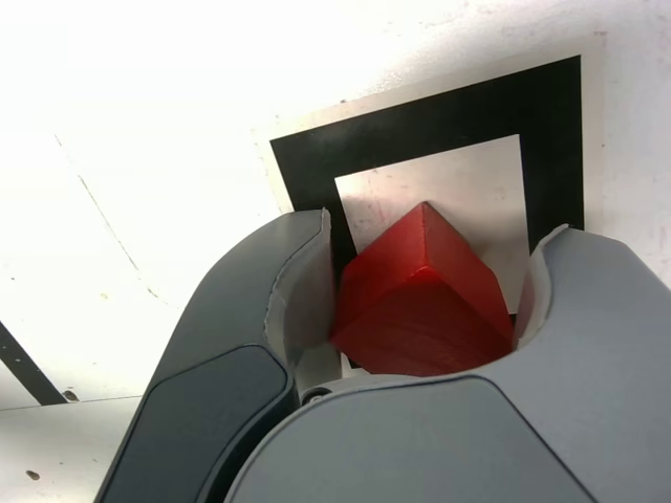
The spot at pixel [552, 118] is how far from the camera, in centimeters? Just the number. 12.5
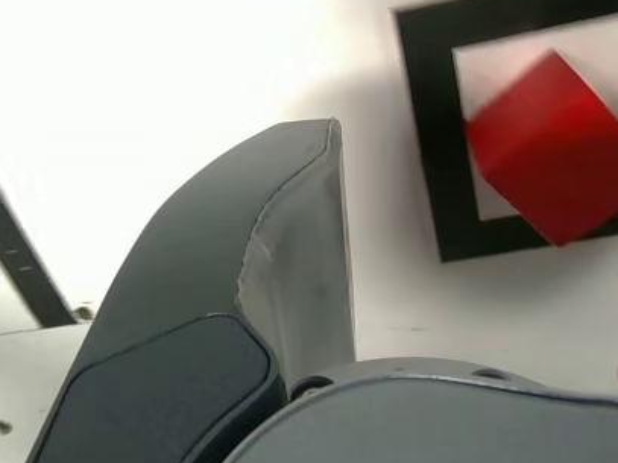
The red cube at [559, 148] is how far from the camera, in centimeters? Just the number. 17.1
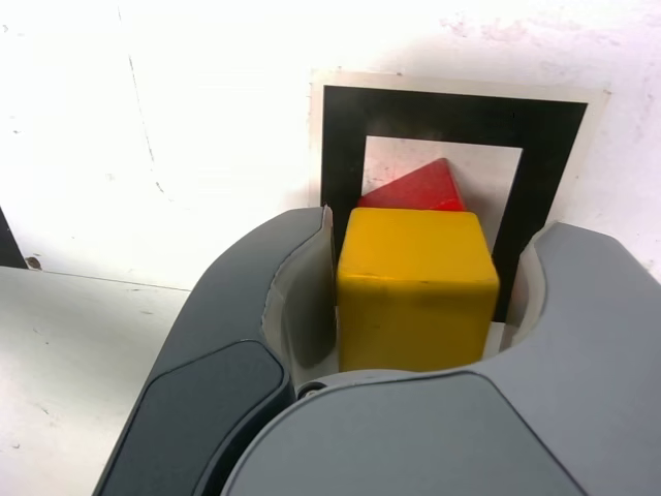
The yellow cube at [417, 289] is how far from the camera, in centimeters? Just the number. 10.1
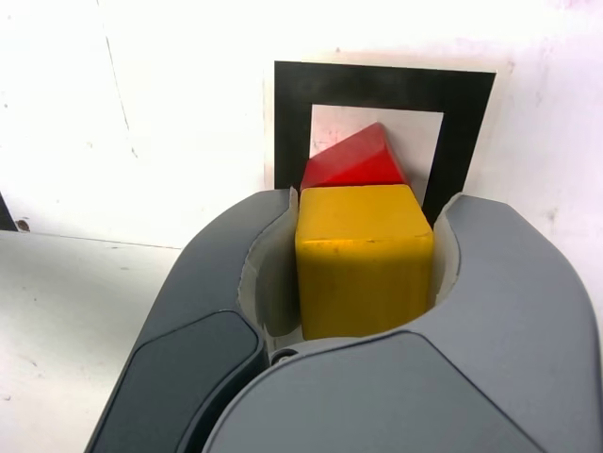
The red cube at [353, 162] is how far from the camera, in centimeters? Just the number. 14.9
